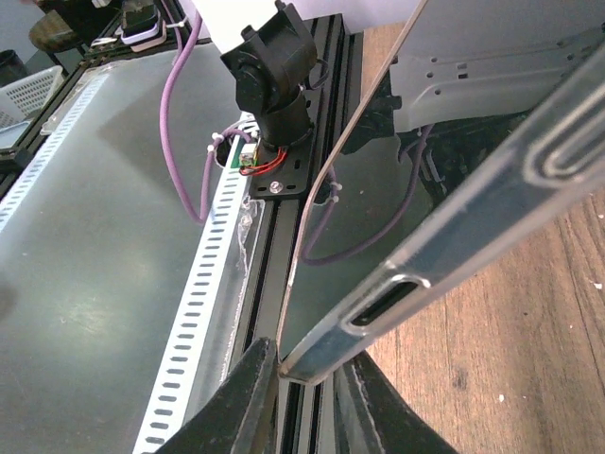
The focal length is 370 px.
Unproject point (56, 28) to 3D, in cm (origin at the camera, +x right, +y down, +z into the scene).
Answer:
(-92.7, -75.1, 138.4)

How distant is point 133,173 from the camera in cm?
52.3

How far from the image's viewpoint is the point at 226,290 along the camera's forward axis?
1.215 feet

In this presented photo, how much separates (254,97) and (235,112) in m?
0.172

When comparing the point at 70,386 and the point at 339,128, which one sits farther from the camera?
the point at 339,128

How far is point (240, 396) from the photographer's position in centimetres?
6.2

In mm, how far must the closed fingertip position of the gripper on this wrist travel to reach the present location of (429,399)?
223

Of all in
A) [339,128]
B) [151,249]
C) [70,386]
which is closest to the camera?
[70,386]

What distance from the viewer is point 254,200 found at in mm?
432

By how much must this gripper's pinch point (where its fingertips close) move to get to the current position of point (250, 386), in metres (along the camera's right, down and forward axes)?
(-0.011, -0.006, -0.029)

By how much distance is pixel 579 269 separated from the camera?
29.8 cm

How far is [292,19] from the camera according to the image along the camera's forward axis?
354 mm

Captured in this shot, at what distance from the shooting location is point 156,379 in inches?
13.21

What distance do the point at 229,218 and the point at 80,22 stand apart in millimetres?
1183

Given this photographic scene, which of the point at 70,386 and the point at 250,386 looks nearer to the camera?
the point at 250,386

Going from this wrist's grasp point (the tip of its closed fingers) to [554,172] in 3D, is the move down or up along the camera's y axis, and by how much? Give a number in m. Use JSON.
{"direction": "up", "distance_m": 0.040}

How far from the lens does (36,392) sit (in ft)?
1.184

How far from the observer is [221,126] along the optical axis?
0.533 metres

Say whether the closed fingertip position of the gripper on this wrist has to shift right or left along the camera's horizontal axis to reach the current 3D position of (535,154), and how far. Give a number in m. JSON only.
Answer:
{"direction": "right", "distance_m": 0.023}

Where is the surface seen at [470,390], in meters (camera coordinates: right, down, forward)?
(0.125, 0.121, 0.270)

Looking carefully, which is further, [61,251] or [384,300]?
[61,251]

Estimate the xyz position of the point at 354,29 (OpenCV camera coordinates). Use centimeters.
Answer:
(9.7, -35.2, 65.4)

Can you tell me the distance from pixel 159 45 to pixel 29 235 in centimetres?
45.7

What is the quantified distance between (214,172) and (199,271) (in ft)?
0.482

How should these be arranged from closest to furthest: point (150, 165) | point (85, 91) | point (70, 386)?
point (70, 386) < point (150, 165) < point (85, 91)

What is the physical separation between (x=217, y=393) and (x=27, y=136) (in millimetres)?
806

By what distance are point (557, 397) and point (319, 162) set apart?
309 millimetres
